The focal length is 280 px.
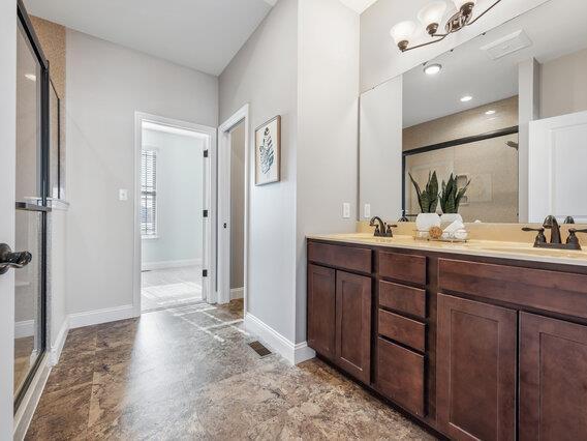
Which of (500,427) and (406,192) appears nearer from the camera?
(500,427)

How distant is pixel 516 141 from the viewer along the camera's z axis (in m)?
1.48

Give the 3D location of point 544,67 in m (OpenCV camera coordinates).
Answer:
(1.28, -0.78, 1.41)

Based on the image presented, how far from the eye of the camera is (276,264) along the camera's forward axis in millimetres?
2219

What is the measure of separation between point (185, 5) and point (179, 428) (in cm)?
293

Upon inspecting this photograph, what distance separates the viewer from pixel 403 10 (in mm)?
1974

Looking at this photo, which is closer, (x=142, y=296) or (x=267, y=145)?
(x=267, y=145)

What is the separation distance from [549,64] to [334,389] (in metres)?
2.11

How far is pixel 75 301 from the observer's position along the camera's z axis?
2601 millimetres

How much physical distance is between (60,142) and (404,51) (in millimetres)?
2919

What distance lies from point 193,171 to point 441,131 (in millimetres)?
5212

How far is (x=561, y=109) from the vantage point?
1.34 m

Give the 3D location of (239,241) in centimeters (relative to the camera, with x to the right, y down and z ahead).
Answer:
(-67, 26, 347)

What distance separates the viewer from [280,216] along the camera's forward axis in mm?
2167

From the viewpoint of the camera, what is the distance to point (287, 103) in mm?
2086

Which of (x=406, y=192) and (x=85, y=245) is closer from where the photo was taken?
(x=406, y=192)

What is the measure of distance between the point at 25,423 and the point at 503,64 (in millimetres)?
3112

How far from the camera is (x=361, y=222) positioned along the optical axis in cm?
232

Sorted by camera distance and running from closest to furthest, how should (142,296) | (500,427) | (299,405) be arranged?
(500,427), (299,405), (142,296)

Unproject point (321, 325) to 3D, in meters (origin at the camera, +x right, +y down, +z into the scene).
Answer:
(0.20, 0.72, 1.91)

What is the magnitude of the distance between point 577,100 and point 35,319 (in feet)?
10.5

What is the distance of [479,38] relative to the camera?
1.63 metres

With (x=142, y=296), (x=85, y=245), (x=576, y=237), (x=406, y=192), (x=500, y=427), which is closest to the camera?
(x=500, y=427)
